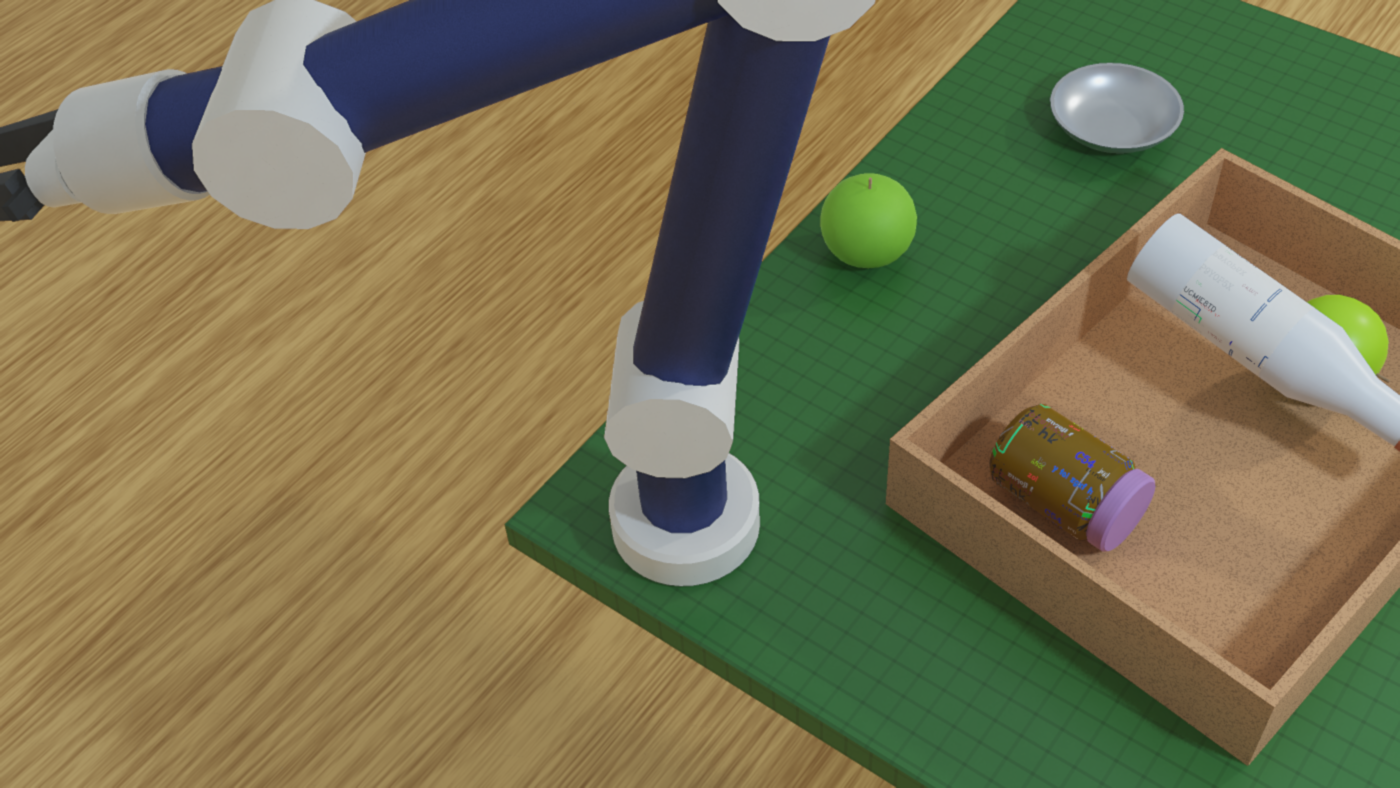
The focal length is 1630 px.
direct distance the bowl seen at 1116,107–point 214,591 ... 1.2 meters
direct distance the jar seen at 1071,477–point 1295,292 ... 0.3 meters
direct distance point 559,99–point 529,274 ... 0.4 meters
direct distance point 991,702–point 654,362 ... 0.3 meters
